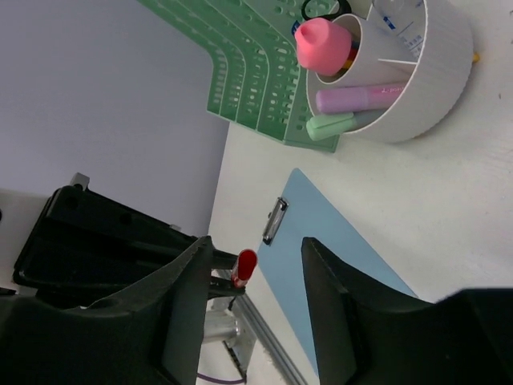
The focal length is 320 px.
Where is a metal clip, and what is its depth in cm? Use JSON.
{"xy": [276, 214], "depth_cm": 56.5}
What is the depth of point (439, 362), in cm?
4.1
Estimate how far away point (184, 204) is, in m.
0.862
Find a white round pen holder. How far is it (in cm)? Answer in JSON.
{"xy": [437, 79], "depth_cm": 26.2}
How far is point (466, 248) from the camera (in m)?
0.295
